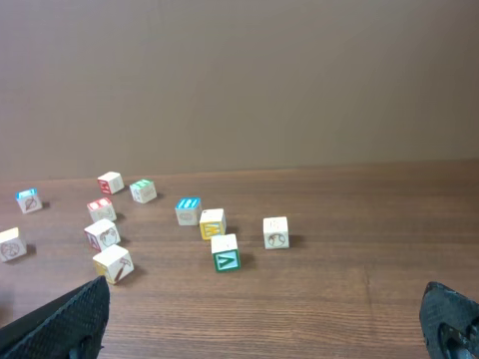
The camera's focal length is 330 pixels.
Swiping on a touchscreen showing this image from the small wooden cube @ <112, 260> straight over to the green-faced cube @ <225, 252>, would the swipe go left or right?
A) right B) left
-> A)
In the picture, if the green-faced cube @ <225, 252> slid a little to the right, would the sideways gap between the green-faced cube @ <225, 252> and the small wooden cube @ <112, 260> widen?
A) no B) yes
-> B)
